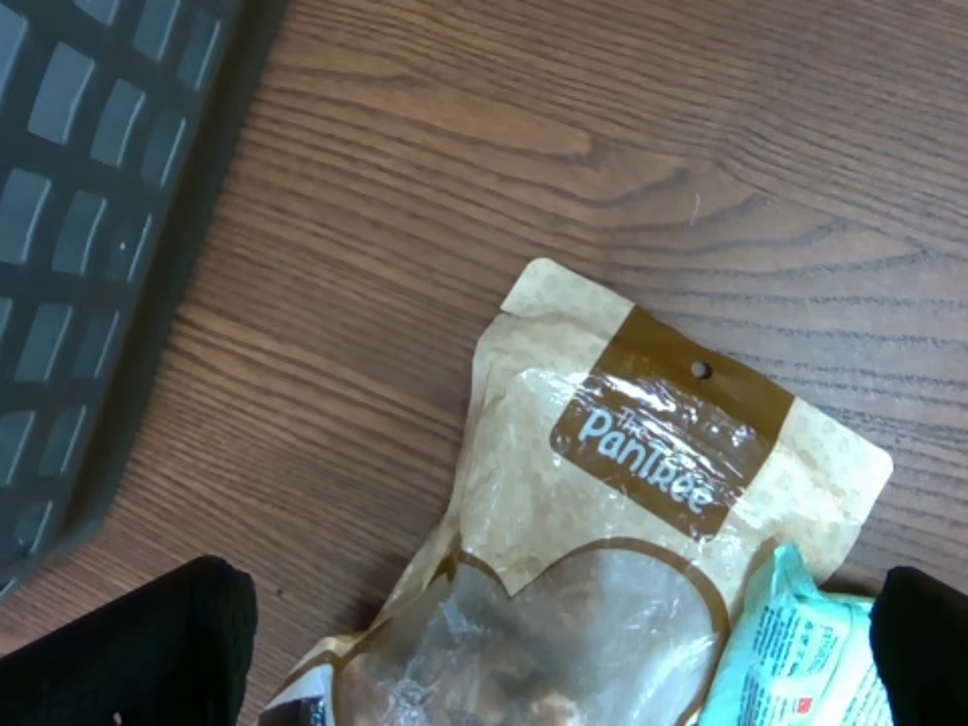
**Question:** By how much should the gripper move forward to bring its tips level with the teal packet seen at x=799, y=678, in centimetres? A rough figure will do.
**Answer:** 7cm.

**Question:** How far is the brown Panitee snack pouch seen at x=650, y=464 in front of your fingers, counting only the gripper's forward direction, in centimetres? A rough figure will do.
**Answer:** 12cm.

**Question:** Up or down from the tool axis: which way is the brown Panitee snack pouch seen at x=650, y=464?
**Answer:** Down.

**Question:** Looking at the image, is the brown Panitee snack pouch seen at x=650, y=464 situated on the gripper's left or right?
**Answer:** Right.

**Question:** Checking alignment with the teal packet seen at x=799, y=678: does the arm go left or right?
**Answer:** Right.

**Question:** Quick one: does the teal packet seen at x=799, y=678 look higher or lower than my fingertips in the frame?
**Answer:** Lower.

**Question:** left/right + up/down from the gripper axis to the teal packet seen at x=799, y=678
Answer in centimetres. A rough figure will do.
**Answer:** 8cm right, 11cm down.

